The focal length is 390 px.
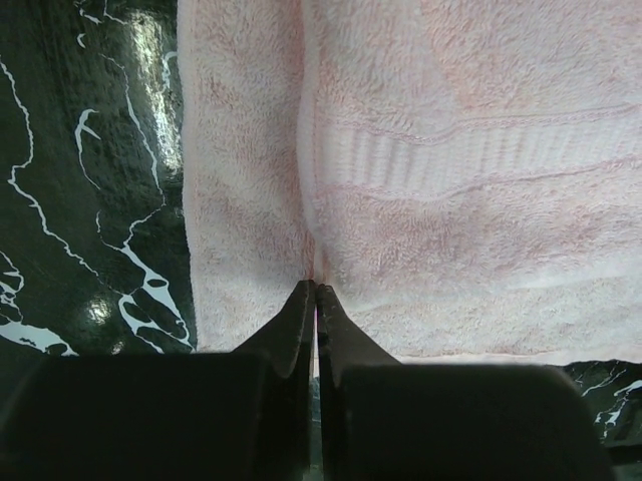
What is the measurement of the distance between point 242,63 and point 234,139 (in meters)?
0.024

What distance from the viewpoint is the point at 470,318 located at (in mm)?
194

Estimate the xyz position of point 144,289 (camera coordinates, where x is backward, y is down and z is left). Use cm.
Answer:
(-16.2, 1.9, 7.4)

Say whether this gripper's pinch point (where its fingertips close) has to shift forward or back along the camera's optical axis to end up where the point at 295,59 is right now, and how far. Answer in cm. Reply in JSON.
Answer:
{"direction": "back", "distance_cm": 3.1}

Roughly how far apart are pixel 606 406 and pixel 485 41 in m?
0.280

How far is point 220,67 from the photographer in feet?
0.387

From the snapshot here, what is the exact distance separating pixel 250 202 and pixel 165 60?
0.175ft

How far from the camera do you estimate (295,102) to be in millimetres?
126

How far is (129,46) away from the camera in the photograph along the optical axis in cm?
11.2

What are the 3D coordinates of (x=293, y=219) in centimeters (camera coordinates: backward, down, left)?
(-15.1, -0.9, 1.1)

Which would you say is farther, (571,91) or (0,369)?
(0,369)

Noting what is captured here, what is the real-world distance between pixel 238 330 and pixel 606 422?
288 millimetres

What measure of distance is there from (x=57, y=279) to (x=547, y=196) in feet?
0.645

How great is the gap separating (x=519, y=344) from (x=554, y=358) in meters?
0.032

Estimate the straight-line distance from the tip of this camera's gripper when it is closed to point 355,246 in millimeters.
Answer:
26

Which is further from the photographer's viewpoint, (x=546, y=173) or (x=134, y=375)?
(x=546, y=173)

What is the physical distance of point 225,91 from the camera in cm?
12.2

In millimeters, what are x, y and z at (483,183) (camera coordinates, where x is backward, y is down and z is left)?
(-147, -23, -61)

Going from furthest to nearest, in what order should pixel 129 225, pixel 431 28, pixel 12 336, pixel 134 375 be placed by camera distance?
pixel 12 336 > pixel 129 225 > pixel 431 28 > pixel 134 375

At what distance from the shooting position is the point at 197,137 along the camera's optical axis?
0.425 feet

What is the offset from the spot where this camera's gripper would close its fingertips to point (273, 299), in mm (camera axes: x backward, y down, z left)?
(-23, 5, 20)

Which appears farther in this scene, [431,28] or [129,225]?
[129,225]

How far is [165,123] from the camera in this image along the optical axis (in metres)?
0.126

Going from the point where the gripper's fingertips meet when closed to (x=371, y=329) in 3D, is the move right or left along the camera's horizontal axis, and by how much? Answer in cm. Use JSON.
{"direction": "right", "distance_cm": 2.6}

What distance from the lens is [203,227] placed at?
5.86 inches

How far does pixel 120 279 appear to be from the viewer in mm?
158

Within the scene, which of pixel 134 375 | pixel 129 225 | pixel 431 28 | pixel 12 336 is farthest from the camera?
pixel 12 336
